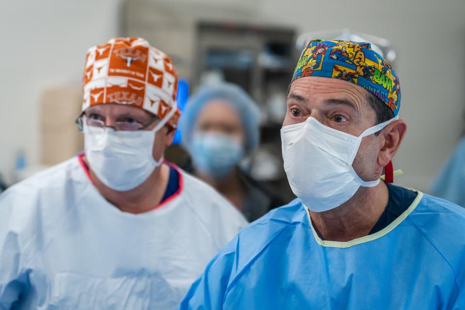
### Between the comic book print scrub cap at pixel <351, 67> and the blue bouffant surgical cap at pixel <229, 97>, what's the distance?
2.8 feet.

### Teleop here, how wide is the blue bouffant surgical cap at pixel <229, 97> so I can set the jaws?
0.7 feet.

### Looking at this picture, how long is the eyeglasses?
0.5 feet.

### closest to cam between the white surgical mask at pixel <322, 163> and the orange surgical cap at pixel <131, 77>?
The white surgical mask.

